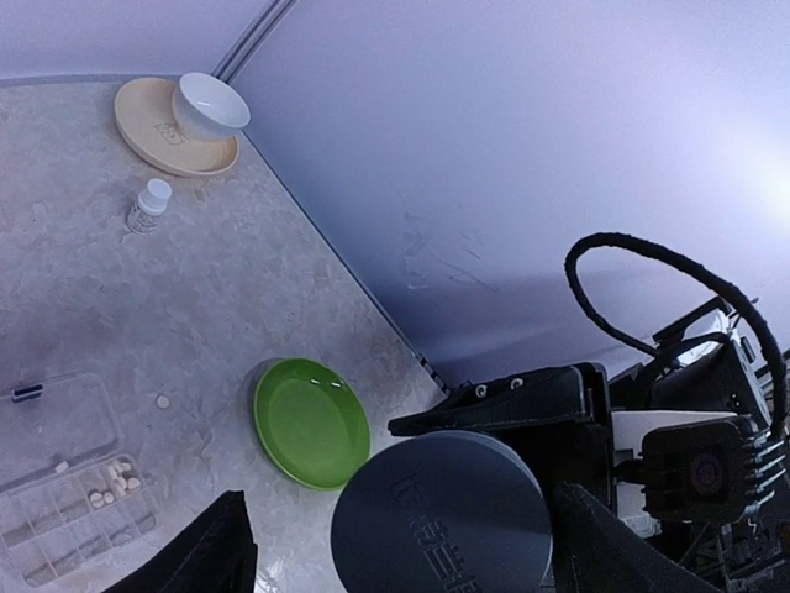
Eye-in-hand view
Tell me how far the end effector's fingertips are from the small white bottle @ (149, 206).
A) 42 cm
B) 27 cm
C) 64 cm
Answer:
A
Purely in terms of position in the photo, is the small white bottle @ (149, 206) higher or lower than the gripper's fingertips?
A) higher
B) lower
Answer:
A
